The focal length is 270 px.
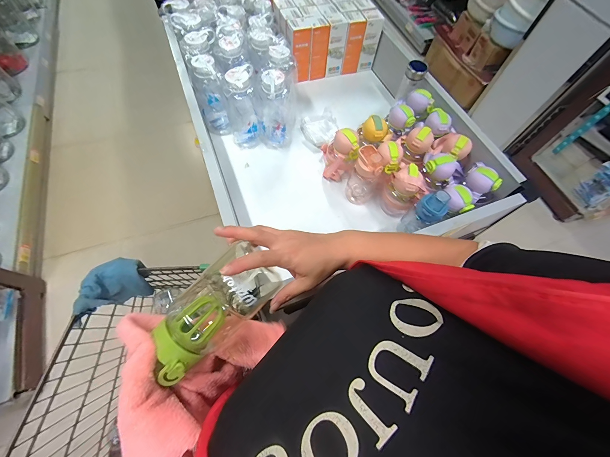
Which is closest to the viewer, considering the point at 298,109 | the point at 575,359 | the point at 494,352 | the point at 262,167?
the point at 575,359

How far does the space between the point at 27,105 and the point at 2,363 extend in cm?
175.9

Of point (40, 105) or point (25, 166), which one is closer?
point (25, 166)

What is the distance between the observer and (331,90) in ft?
3.578

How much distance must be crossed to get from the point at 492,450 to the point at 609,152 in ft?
7.892

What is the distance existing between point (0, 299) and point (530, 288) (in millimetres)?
1742

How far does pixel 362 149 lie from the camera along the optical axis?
28.47 inches

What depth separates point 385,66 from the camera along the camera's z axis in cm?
112.1

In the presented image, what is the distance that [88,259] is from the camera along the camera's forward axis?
1.474 meters

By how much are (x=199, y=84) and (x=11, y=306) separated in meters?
1.304

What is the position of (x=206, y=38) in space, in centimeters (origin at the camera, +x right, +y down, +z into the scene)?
(-31.3, -60.2, 83.9)

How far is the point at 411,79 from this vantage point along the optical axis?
91.4 centimetres

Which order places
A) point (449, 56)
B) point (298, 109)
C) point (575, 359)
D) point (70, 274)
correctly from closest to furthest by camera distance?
point (575, 359) → point (298, 109) → point (70, 274) → point (449, 56)

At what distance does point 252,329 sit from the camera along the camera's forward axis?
0.412 meters

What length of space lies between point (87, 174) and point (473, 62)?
3.038 meters

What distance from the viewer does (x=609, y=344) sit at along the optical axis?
0.145 m

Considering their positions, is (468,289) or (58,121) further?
(58,121)

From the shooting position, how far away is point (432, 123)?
84.5cm

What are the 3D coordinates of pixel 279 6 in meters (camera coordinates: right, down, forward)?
(-0.098, -0.859, 1.029)

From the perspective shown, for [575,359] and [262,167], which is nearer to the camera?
[575,359]

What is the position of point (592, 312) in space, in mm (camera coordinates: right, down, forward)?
(162, 47, 150)

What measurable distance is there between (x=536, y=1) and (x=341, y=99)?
6.151 feet

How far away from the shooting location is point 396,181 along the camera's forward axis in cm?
74.3
